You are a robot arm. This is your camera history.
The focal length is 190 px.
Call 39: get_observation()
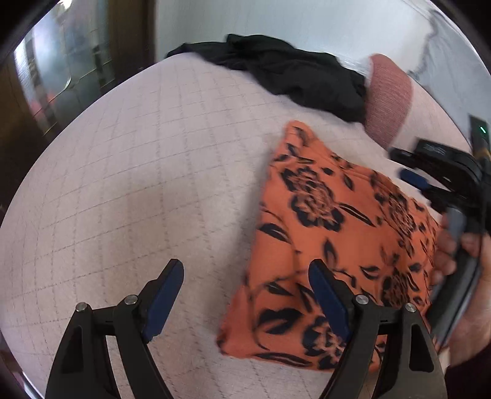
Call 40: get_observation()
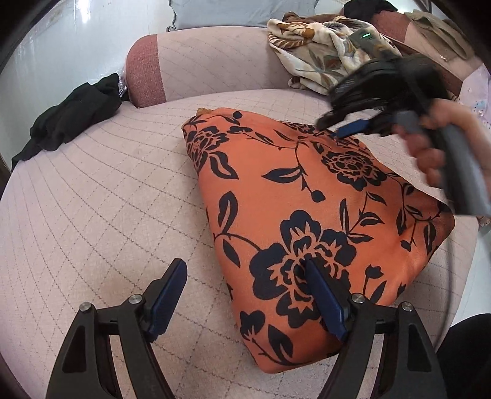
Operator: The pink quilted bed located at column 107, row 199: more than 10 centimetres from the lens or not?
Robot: Yes.
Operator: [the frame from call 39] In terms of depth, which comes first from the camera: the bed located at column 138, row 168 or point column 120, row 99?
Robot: The bed located at column 138, row 168.
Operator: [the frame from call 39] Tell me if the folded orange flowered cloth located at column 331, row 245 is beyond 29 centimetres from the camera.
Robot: No.
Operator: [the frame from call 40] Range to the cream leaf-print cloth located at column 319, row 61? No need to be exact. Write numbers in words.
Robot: Thirty-eight centimetres.
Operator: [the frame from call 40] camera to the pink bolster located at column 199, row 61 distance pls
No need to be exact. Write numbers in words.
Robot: Thirty-seven centimetres.
